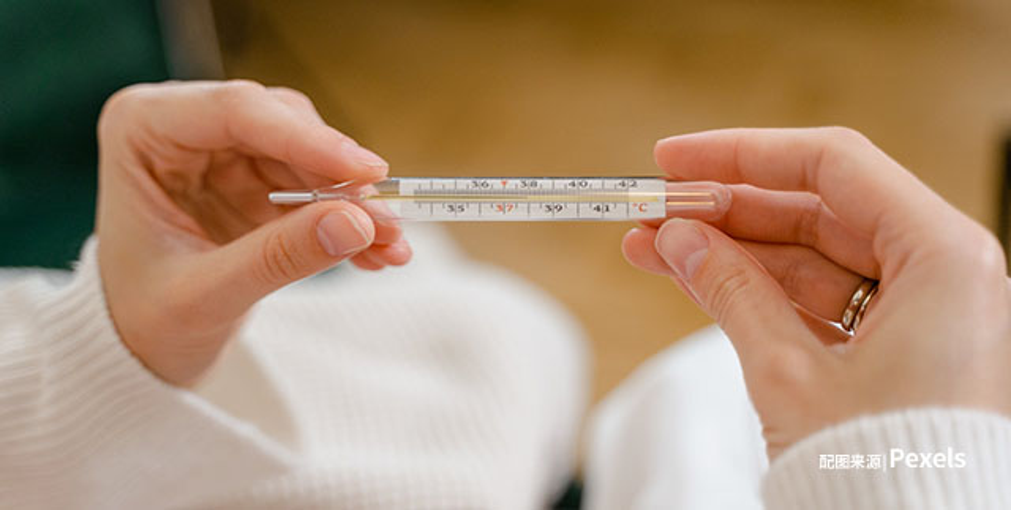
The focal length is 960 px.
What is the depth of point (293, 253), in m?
0.211
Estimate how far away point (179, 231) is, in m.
0.237
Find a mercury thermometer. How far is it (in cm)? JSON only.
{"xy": [523, 196], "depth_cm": 23.8}
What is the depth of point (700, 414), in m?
0.307
